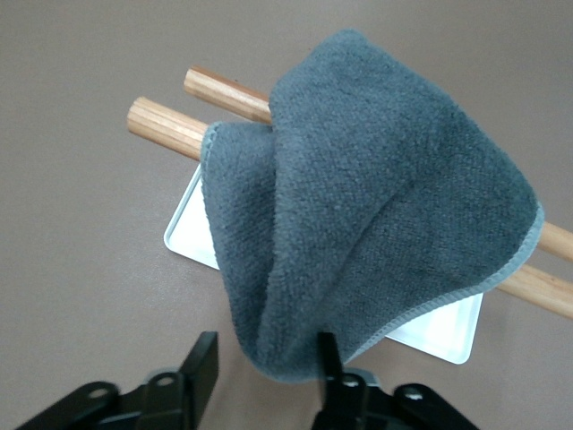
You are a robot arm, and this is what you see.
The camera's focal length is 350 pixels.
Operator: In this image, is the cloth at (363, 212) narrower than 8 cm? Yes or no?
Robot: No.
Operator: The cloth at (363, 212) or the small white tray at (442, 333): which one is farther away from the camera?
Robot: small white tray
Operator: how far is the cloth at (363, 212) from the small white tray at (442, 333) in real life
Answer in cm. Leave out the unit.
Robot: 18
